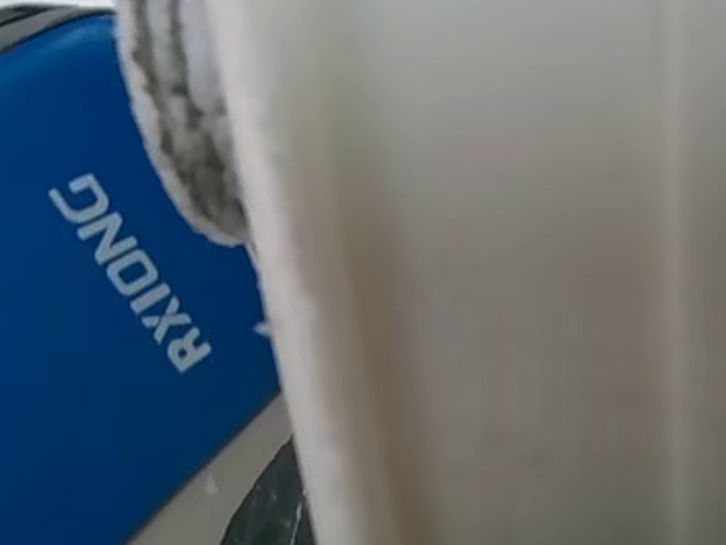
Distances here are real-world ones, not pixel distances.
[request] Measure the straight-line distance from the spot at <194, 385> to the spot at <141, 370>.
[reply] approx 3.1 centimetres
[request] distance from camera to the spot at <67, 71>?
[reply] Estimated at 31.4 centimetres.
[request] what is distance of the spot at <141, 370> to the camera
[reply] Its depth is about 35.9 centimetres.
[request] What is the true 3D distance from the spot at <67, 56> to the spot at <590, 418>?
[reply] roughly 29.9 centimetres
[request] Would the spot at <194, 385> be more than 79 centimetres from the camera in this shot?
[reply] no
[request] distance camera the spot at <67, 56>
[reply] The depth is 31.3 centimetres.
